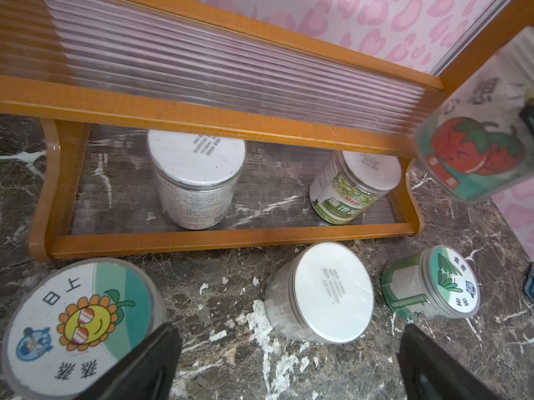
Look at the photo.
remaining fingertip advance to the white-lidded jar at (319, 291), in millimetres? Approx. 88 millimetres.
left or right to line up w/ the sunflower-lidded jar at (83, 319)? left
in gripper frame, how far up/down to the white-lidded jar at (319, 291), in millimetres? The gripper should go 69 millimetres down.
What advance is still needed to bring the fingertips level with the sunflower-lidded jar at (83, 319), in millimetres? That'd be 42 millimetres.
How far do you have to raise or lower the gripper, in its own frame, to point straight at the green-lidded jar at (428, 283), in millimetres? It's 118 millimetres down.
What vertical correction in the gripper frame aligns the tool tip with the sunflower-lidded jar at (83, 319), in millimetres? It's 45 millimetres down in the gripper's frame.
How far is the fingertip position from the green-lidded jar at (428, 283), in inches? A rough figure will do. The green-lidded jar at (428, 283) is 10 inches away.
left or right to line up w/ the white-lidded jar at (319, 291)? The white-lidded jar at (319, 291)? right.
